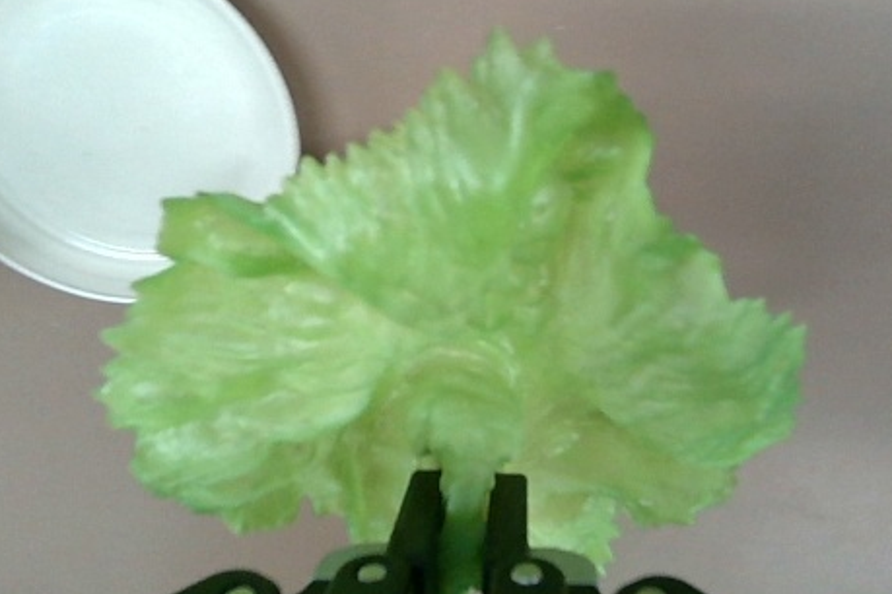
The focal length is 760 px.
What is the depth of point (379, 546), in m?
0.13
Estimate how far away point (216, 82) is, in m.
0.38
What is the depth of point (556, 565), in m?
0.12
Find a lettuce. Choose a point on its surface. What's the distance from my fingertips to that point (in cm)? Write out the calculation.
Where the fingertips would meet: at (472, 519), depth ≈ 16.4 cm
Lettuce: at (459, 323), depth ≈ 15.0 cm
Ahead = object depth - fingertip depth = 15.0 - 16.4 = -1.4 cm
Right of the fingertips ≈ -0.2 cm
Down from the fingertips ≈ -4.4 cm
Straight-line distance = √(ahead² + right² + down²) = √((-1.4)² + (-0.2)² + (-4.4)²) = 4.6 cm
